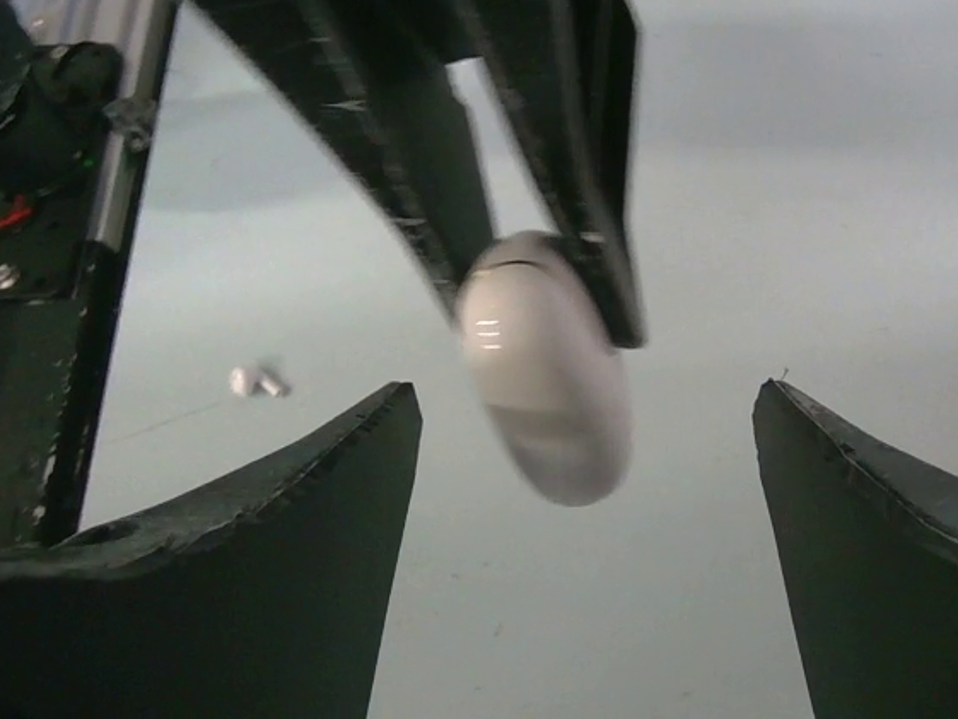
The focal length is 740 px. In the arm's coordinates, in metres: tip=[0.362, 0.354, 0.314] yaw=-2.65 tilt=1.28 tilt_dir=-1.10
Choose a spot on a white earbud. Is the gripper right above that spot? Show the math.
White earbud: pixel (540, 356)
Going straight down, the gripper lands at: (587, 396)
Gap right in the image ~ -0.009 m
Gap up in the image ~ 0.002 m
Image right, in the arm's axes = (cos(yaw), sin(yaw)) = (cos(-2.65), sin(-2.65)) = (-0.882, -0.472)
Image up, in the arm's axes = (-sin(yaw), cos(yaw)) = (0.472, -0.882)
Move = gap right * image right + gap up * image up = -0.009 * (-0.882, -0.472) + 0.002 * (0.472, -0.882) = (0.009, 0.002) m
Goal = tip + move = (0.362, 0.354) + (0.009, 0.002) = (0.371, 0.356) m
Length of the move = sqrt(0.009**2 + 0.002**2) = 0.009 m
Lined up (within 0.02 m)? 0.009 < 0.02, so yes
